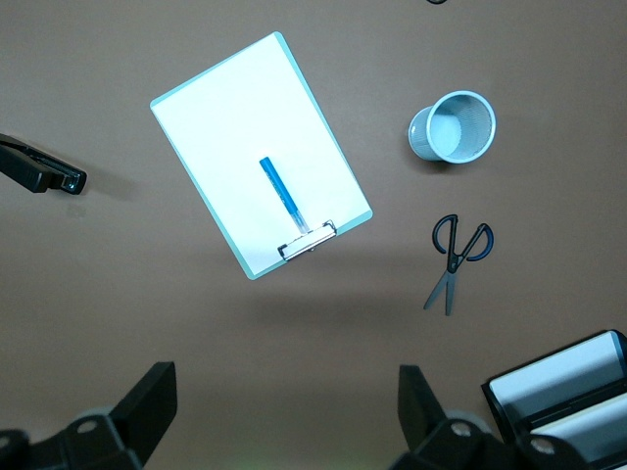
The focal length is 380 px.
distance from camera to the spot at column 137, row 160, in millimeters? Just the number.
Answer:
574
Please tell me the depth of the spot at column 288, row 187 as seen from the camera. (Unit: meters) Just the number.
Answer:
0.58
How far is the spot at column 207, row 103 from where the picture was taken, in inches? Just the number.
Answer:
22
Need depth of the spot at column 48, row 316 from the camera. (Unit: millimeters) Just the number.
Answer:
609
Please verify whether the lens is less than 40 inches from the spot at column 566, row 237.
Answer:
Yes
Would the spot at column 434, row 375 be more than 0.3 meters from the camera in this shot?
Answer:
Yes
